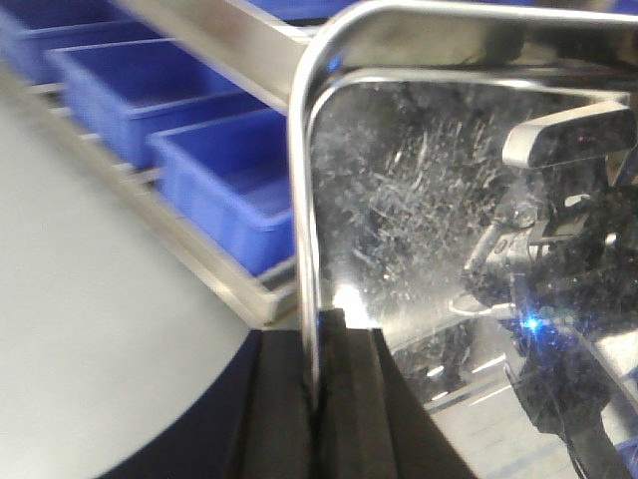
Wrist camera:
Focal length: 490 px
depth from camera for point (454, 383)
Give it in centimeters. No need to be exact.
21

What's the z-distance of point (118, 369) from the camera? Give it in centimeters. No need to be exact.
98

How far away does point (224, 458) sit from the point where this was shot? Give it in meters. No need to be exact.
0.07

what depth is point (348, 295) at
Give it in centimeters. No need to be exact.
18

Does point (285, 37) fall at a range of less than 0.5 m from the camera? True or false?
false

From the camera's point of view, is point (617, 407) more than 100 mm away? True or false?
true

